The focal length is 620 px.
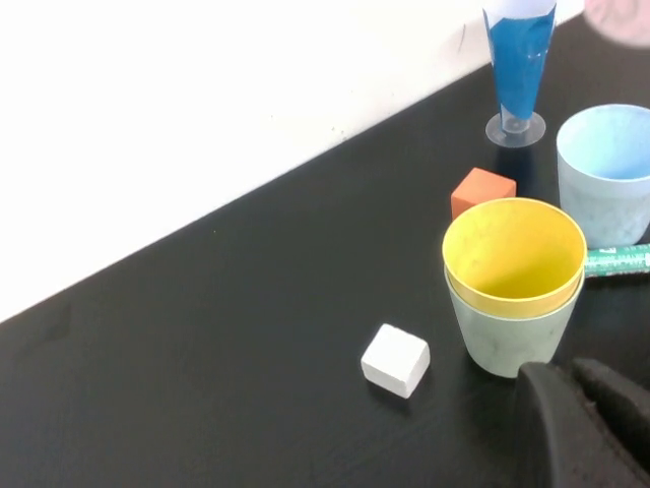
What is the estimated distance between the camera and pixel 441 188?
0.573 meters

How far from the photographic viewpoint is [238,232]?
59.0 cm

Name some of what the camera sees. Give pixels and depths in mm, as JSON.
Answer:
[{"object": "green cup", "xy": [508, 341], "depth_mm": 372}]

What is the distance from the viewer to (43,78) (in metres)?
0.459

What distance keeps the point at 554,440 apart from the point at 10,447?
0.488 m

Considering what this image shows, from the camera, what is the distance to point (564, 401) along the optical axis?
0.097m

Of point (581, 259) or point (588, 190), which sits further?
point (588, 190)

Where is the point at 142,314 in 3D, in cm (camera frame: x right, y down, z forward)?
(-16.1, 5.6, 54.1)

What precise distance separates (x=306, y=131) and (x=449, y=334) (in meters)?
0.266

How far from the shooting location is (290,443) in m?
0.426

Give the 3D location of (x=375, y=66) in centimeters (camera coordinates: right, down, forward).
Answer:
(4.8, -18.2, 61.6)

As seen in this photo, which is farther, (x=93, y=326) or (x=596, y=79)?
(x=596, y=79)

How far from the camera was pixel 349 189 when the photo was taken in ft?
1.965

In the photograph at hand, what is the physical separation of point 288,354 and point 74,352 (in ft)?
0.625

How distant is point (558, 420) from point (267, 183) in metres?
0.557

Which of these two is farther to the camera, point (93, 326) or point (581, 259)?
point (93, 326)

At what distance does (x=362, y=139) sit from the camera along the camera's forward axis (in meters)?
0.650

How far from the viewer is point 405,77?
64.6 cm
